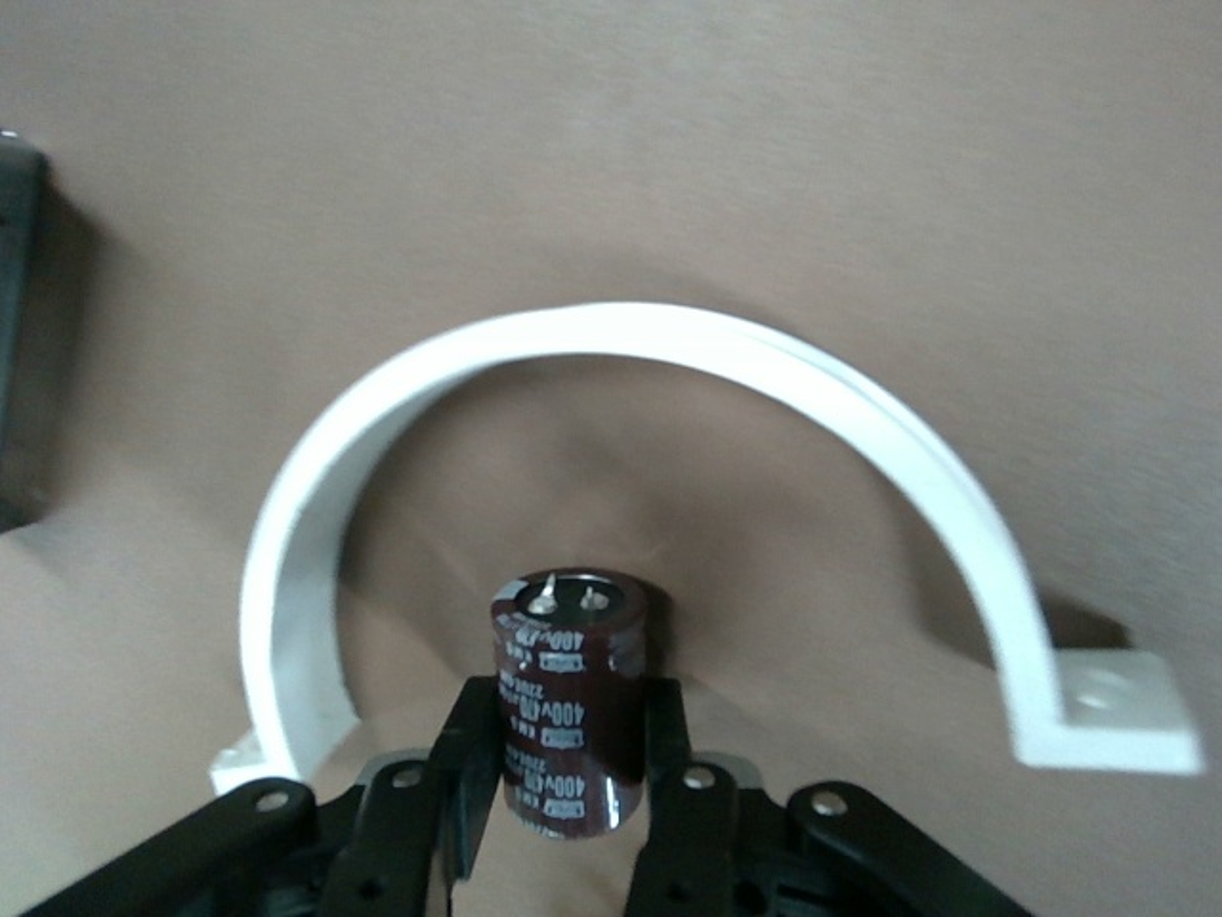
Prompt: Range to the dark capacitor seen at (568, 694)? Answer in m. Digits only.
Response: 0.13

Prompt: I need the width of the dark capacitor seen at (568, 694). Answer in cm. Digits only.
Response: 3

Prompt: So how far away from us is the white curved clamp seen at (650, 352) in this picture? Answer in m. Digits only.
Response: 0.12

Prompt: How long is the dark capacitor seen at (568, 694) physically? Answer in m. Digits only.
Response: 0.05

